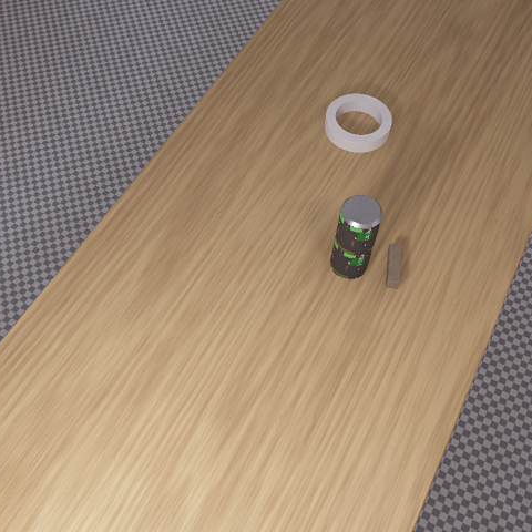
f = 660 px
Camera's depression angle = 58 degrees
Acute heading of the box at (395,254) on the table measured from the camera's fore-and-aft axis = 6 degrees
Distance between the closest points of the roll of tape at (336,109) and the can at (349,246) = 188 millimetres
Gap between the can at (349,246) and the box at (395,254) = 28 millimetres
